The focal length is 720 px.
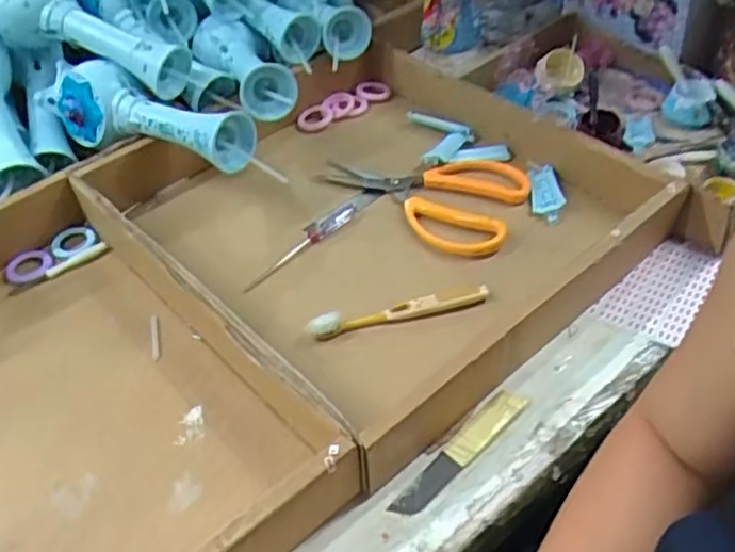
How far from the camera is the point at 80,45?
661 millimetres

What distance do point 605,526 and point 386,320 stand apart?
209 millimetres

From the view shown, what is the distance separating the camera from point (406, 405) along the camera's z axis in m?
0.43

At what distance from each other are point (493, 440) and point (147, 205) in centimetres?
38.2

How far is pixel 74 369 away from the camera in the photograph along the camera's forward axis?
526 millimetres

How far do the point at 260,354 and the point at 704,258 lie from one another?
363mm

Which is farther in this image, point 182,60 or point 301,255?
point 182,60

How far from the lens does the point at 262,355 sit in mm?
456

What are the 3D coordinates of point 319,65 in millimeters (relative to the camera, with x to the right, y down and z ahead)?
(-49, -214, 733)

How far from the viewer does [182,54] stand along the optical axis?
65.8cm

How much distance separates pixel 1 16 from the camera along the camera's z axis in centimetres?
64.6

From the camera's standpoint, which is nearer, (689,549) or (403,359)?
(689,549)

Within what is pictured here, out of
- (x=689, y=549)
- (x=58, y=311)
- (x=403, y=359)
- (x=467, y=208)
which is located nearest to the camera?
(x=689, y=549)

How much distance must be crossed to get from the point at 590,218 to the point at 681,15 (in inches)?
9.70

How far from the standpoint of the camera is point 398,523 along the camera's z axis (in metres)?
0.44

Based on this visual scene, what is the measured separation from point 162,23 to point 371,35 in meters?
0.21

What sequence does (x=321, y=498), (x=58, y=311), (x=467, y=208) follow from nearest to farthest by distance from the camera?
(x=321, y=498), (x=58, y=311), (x=467, y=208)

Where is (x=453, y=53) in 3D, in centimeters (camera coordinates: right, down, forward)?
(9.0, -23.3, 75.5)

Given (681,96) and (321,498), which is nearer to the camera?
(321,498)

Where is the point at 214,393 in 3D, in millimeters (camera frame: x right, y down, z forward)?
(-106, 82, 502)

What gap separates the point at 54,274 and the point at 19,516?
21.2cm

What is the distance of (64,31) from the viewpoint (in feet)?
2.14

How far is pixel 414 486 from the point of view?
1.490 feet
